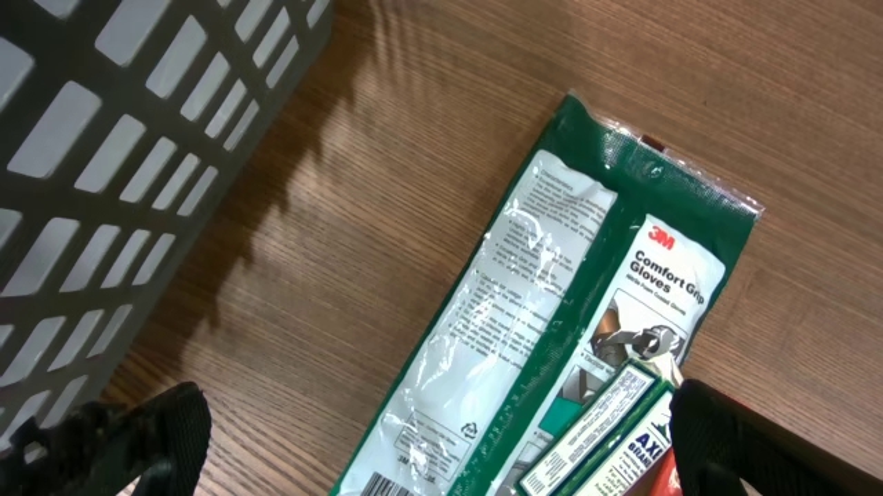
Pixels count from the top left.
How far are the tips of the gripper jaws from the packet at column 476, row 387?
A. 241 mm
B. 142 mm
B.
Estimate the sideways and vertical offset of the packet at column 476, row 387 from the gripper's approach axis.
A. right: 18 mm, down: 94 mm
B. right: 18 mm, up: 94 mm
A.
